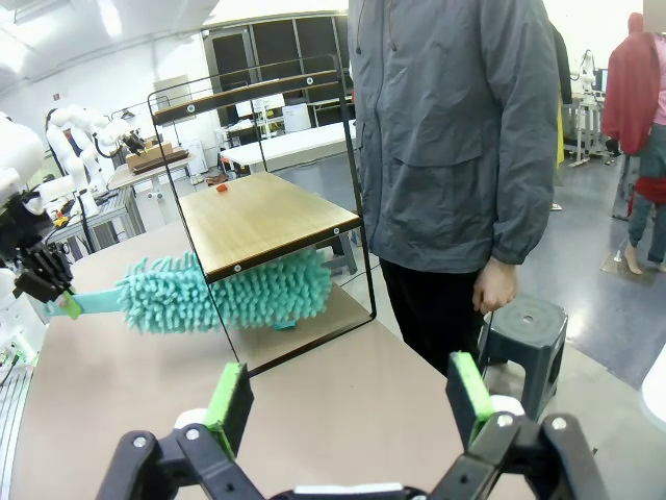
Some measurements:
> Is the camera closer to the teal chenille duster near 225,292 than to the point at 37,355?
Yes
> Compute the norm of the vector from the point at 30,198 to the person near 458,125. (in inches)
Around 24.1 in
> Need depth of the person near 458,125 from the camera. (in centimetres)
Around 51.7 cm
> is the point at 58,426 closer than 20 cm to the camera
No
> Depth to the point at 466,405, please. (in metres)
Around 0.111 m
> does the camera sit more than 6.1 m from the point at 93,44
No
